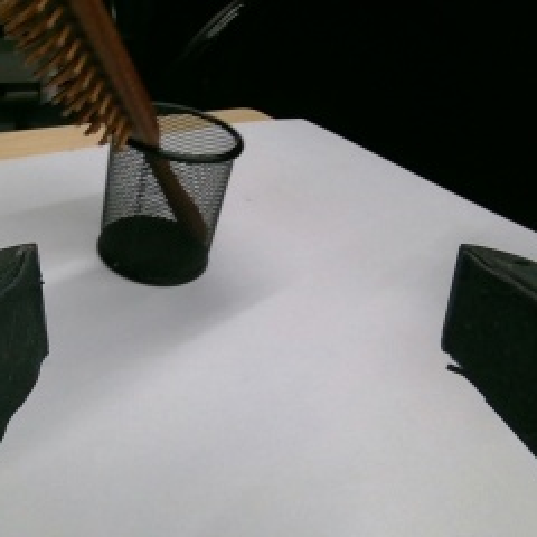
(1) Reading the image from right to left, which do you come to first, the hairbrush or the cup? Format: JSON
Solution: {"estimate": "the cup"}
(2) If the image were flipped only top to bottom, which side of the hairbrush would the cup be on, right or left? Format: JSON
Solution: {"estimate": "right"}
